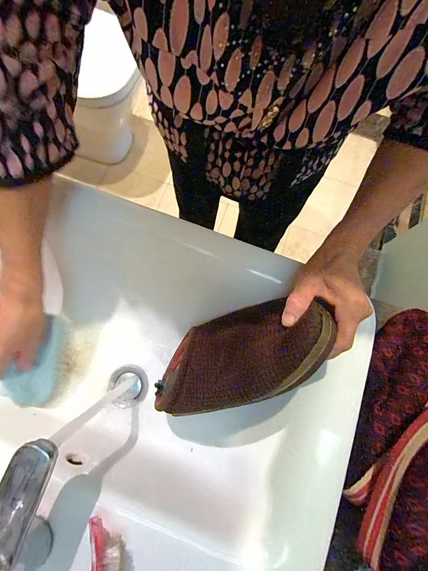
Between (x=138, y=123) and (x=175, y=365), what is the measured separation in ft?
3.763

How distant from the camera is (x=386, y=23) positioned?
5.94 inches

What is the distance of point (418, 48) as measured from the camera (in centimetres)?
16.2

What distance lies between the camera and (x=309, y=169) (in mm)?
417

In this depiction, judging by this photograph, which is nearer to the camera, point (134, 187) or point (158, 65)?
point (158, 65)

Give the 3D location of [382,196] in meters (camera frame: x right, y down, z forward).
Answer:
(0.170, -0.090, 0.267)

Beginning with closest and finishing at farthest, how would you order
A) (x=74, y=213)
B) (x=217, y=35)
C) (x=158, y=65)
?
(x=217, y=35)
(x=158, y=65)
(x=74, y=213)

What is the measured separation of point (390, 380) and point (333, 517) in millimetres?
152

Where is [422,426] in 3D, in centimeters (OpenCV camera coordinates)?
(18.9, 12.8, 24.0)

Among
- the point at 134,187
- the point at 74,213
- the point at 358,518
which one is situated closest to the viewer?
the point at 358,518

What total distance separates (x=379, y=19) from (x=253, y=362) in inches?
10.88

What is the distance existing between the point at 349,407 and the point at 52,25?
1.357ft

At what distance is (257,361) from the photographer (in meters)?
0.283

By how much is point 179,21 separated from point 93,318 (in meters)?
0.350

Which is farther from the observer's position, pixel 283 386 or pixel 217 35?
pixel 283 386

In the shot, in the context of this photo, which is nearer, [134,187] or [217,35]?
[217,35]

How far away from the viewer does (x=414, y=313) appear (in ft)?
1.053

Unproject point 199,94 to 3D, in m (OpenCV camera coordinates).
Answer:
(-0.012, -0.162, 0.225)

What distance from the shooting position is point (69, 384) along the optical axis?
0.380 m

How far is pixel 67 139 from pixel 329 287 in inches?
12.22

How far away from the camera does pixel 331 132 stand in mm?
227

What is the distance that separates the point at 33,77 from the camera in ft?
0.696

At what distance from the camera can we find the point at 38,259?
11.84 inches
